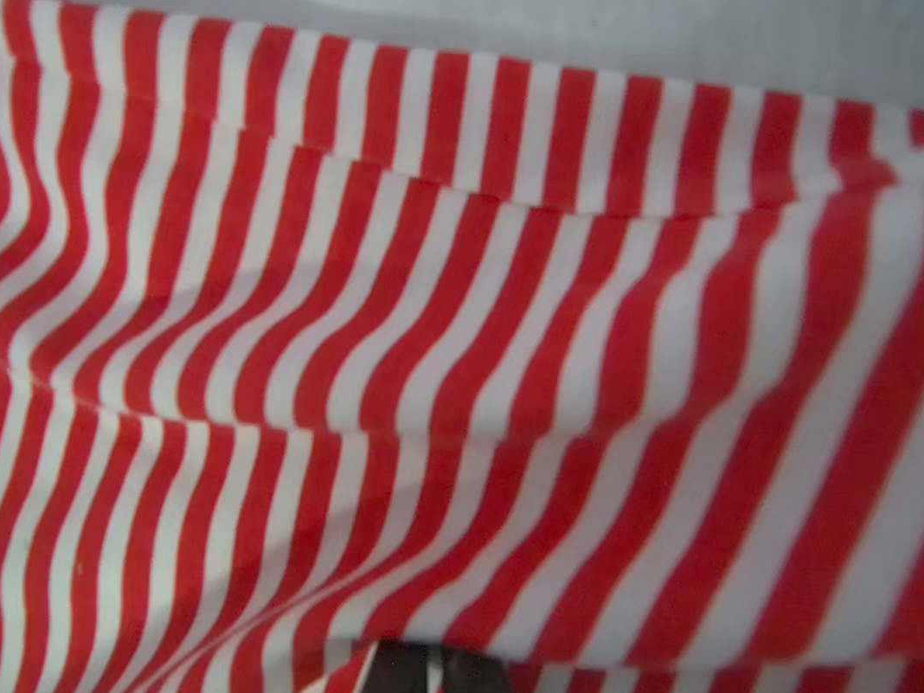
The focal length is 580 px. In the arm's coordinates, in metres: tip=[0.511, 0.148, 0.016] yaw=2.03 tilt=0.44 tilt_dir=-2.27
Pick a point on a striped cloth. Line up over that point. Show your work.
Striped cloth: pixel (159, 356)
Where the gripper would land: (438, 613)
Error right in the image: about -0.052 m
Error up in the image: about 0.040 m
Image right, in the arm's axes = (cos(yaw), sin(yaw)) = (cos(2.03), sin(2.03)) = (-0.443, 0.896)
Image up, in the arm's axes = (-sin(yaw), cos(yaw)) = (-0.896, -0.443)
Move = error right * image right + error up * image up = -0.052 * (-0.443, 0.896) + 0.040 * (-0.896, -0.443) = (-0.013, -0.064) m
New position = tip + move = (0.511, 0.148) + (-0.013, -0.064) = (0.498, 0.084) m
Distance to move = sqrt((-0.013)^2 + (-0.064)^2) = 0.065 m
Lined up already (within 0.02 m)? 0.065 >= 0.02, so no
